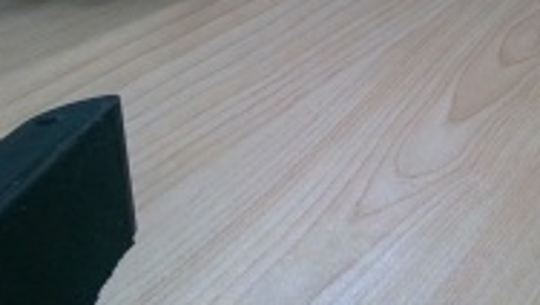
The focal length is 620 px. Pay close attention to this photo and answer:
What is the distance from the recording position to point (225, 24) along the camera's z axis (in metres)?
0.341

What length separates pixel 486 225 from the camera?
10.25 inches

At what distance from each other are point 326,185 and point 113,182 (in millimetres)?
187

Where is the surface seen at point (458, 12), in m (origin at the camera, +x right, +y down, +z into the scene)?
(0.116, -0.085, 0.365)

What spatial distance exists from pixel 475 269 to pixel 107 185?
193 mm

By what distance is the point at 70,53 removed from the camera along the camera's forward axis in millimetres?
317

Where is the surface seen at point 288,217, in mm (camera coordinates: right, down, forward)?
(8, 26, 259)

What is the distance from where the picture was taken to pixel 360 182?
0.273m

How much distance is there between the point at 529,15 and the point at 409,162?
0.529 ft

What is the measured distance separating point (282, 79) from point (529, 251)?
14.2cm

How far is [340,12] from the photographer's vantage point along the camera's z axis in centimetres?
35.6

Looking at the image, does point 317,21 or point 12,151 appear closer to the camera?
point 12,151

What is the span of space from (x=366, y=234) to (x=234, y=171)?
0.062 meters

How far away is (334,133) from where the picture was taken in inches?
11.46

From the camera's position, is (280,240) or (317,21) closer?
(280,240)

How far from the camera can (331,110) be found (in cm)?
30.2

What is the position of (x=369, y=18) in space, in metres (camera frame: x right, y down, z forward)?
(0.058, -0.078, 0.354)

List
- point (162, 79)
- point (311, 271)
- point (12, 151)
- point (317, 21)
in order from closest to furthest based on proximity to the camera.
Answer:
point (12, 151), point (311, 271), point (162, 79), point (317, 21)

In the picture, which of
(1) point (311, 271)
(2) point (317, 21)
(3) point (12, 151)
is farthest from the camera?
(2) point (317, 21)

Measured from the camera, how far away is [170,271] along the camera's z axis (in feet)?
0.790

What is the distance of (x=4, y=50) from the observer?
315mm

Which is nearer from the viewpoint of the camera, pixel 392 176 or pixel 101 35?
pixel 392 176

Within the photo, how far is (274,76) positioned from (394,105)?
0.205ft
